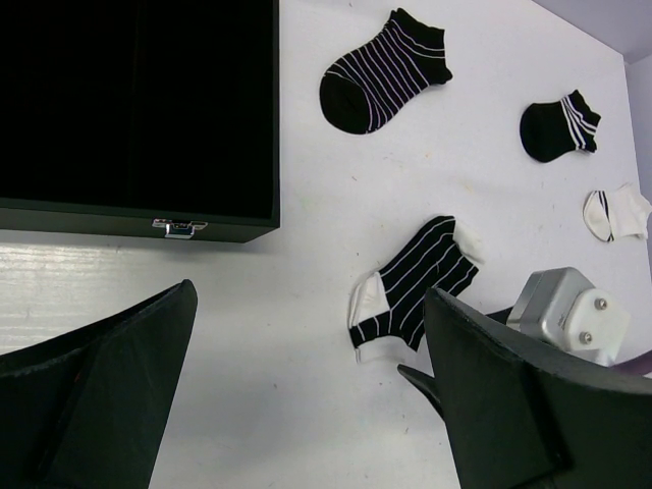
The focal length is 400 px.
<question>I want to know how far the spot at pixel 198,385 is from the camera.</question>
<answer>Roughly 301 mm.</answer>
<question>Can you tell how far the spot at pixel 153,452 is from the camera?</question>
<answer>Roughly 115 mm.</answer>
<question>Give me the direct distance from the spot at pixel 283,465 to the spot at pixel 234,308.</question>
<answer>Roughly 135 mm.</answer>
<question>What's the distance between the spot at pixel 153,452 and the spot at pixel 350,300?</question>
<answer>Roughly 274 mm.</answer>
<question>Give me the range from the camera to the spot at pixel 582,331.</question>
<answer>Roughly 182 mm.</answer>
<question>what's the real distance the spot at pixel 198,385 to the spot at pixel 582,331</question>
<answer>Roughly 254 mm.</answer>
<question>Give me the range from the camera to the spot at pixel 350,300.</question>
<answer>Roughly 378 mm.</answer>
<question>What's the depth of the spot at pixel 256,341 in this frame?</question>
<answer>Roughly 328 mm.</answer>
